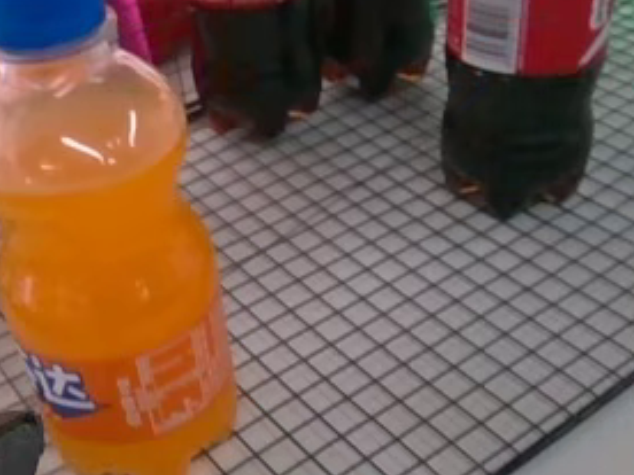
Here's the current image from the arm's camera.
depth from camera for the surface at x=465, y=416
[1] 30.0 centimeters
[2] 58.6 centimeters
1
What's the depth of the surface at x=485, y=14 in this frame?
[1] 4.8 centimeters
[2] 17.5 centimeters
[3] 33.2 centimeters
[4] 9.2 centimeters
3
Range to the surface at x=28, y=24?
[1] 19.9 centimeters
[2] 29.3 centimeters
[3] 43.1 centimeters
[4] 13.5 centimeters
1
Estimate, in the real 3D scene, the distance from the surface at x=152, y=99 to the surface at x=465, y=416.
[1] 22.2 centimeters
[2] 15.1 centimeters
2
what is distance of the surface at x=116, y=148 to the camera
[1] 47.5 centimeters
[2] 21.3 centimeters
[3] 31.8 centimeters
2
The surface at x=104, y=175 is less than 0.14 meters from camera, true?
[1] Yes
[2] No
2
